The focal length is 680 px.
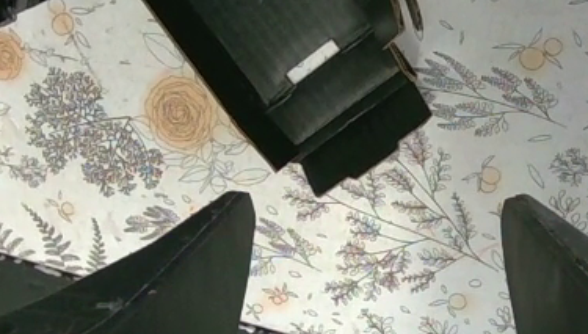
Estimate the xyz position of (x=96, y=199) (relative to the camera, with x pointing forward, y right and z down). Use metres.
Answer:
(0.390, -0.107, 0.017)

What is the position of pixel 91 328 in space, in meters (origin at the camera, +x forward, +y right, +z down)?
(0.078, -0.022, 0.017)

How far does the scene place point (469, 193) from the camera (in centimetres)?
32.9

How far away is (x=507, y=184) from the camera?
0.32 metres

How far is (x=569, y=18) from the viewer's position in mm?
294

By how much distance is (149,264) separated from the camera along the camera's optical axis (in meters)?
0.10

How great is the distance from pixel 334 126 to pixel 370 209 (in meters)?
0.05

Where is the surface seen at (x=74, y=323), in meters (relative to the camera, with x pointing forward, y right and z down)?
(0.080, -0.024, 0.017)

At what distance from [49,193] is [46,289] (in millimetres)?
59

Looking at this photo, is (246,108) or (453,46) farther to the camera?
(246,108)

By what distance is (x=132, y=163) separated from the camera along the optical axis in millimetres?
378

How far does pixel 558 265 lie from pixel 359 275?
10.37 inches

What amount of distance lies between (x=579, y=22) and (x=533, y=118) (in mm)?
49

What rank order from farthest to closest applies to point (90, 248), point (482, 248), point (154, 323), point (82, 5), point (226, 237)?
point (90, 248) > point (82, 5) > point (482, 248) > point (226, 237) > point (154, 323)

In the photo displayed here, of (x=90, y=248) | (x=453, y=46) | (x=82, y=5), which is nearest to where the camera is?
(x=453, y=46)

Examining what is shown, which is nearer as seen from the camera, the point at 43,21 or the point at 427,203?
the point at 427,203

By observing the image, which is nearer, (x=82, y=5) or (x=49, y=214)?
(x=82, y=5)

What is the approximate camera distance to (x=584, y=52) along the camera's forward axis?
11.65 inches

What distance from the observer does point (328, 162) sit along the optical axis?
0.34 m

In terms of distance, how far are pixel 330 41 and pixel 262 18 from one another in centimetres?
3.6

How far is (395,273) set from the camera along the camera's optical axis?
1.155 feet

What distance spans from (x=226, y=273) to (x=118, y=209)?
0.898 feet

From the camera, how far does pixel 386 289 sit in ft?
1.17
